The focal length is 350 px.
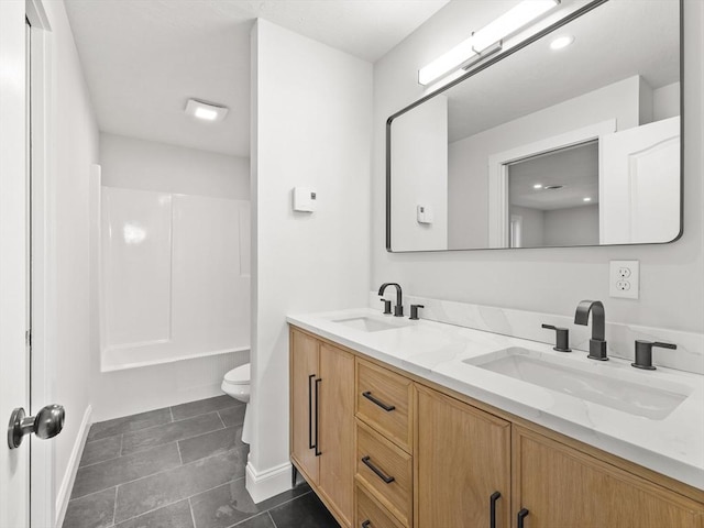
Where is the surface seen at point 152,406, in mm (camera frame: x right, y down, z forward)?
(-1631, 1163, 2832)

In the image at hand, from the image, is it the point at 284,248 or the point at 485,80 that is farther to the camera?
the point at 284,248

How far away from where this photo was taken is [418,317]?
5.86 feet

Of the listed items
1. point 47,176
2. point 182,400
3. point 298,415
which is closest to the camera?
point 47,176

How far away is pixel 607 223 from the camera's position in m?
1.12

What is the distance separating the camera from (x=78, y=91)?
6.60 feet

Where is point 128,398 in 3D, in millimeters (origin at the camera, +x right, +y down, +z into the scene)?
(-1773, 1067, 2746)

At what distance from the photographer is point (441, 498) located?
3.08ft

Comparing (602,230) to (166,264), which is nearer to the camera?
(602,230)

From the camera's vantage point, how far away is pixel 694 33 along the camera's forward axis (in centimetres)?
96

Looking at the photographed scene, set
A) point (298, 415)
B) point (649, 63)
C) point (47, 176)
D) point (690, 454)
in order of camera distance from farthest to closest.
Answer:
point (298, 415), point (47, 176), point (649, 63), point (690, 454)

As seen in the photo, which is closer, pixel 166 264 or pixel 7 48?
pixel 7 48

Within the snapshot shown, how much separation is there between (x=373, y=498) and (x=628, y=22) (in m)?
1.77

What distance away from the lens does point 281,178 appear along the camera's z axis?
1800mm

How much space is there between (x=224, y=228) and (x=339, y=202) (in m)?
1.85

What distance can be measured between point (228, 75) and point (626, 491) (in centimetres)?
262

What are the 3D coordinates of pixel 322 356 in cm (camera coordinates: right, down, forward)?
(-13, 41, 152)

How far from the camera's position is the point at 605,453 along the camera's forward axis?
2.05ft

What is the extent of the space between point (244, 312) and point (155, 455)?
1.52 metres

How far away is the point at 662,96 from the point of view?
101 cm

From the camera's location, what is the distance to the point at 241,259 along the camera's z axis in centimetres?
350

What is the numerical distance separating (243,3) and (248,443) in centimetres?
246

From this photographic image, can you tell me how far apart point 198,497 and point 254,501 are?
11.3 inches
